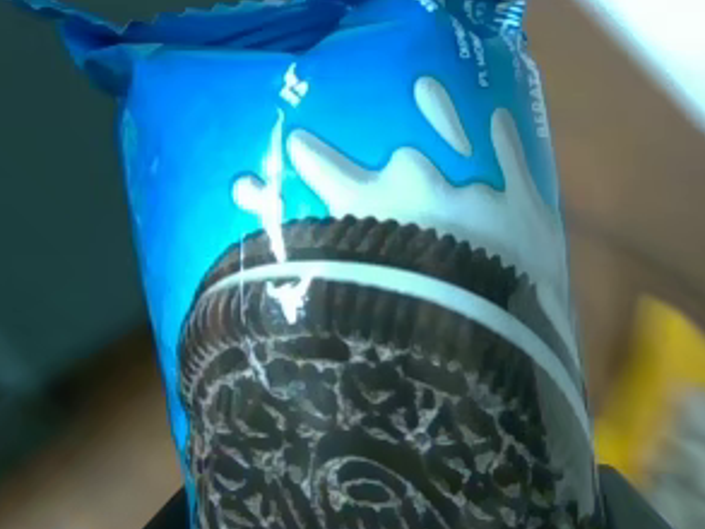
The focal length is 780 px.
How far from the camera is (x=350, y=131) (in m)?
0.062

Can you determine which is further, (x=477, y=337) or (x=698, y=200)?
(x=698, y=200)

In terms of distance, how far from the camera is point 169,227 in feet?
0.225

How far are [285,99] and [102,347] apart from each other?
0.191m

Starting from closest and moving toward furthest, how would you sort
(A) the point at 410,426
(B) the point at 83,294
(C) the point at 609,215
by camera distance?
1. (A) the point at 410,426
2. (B) the point at 83,294
3. (C) the point at 609,215

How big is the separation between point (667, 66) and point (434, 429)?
0.378m

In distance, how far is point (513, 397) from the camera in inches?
2.52

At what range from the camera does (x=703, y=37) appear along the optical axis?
36.7cm

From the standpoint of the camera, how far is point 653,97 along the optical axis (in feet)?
1.247

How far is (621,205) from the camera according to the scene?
359 mm

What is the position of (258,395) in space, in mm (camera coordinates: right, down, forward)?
(-8, 11, 65)

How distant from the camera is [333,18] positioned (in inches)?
2.55

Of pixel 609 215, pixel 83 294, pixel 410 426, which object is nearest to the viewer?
pixel 410 426

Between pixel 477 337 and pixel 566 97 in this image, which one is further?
pixel 566 97

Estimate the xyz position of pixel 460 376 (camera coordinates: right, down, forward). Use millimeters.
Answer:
(9, 9, 62)

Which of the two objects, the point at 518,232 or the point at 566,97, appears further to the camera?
the point at 566,97

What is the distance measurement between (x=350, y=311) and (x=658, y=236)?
1.081 ft

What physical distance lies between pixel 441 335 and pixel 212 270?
0.020 metres

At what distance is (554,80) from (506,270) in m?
0.331

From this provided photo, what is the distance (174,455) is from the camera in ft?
0.979

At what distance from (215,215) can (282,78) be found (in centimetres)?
1.3

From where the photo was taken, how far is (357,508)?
63mm

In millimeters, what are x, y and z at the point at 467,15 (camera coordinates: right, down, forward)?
(10, -21, 65)
